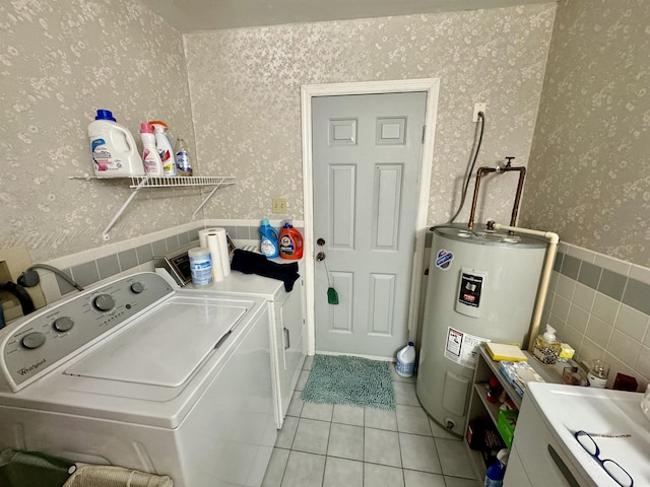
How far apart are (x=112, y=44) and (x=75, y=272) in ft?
3.60

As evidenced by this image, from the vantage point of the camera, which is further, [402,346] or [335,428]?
[402,346]

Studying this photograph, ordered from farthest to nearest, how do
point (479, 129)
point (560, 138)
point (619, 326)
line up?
1. point (479, 129)
2. point (560, 138)
3. point (619, 326)

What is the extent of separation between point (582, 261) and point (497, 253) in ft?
1.23

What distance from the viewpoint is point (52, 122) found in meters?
1.01

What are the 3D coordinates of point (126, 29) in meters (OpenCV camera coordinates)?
(-1.01, -1.09, 1.31)

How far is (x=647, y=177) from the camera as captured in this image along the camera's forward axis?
0.94 metres

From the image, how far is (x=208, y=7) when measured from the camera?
1.46 m

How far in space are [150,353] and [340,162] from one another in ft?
4.98

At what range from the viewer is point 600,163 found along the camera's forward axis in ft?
3.69

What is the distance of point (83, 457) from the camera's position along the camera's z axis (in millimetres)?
701

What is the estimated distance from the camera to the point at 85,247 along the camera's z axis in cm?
114

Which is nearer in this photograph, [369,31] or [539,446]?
[539,446]

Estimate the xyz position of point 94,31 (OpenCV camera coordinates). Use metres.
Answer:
(-1.04, -0.96, 1.16)

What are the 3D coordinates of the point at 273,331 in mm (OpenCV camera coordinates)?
(-270, 462, 1352)

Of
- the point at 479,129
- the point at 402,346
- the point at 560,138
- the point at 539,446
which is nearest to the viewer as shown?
the point at 539,446

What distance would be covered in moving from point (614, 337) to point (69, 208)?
2.29m

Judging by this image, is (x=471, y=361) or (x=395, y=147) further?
(x=395, y=147)

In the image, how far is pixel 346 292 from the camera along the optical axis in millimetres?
2055

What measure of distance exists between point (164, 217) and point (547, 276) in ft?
6.96

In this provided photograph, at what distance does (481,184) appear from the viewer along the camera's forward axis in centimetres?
169

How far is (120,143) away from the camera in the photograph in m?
1.08

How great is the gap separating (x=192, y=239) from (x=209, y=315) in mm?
940
